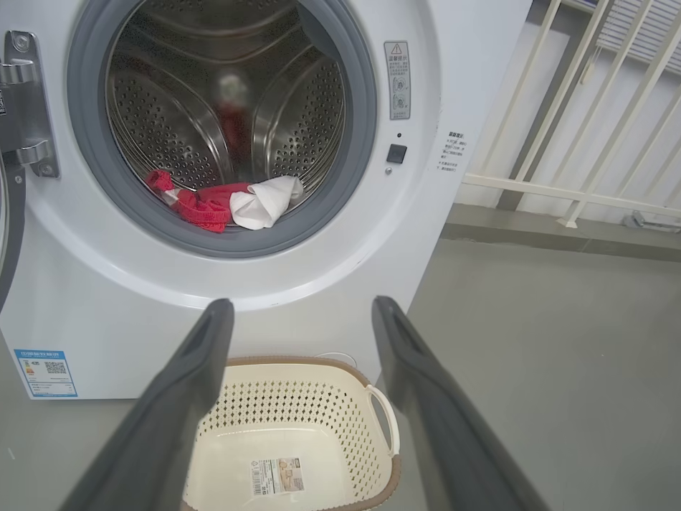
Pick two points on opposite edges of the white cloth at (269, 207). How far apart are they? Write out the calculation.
Actual span ≈ 6.4 cm
Endpoints: (261, 182), (274, 223)
Span in pixels = √((274 - 261)² + (223 - 182)²) = 43 px
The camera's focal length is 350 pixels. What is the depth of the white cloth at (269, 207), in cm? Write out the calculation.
Distance = focal length × actual span / span in pixels = 350 × 6.4 / 43 = 52.1 cm
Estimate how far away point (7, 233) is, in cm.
24.7
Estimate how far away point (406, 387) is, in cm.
8.0
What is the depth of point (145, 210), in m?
0.444
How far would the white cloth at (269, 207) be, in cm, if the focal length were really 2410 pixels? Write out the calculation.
Distance = focal length × actual span / span in pixels = 2410 × 6.4 / 43 = 358.7 cm
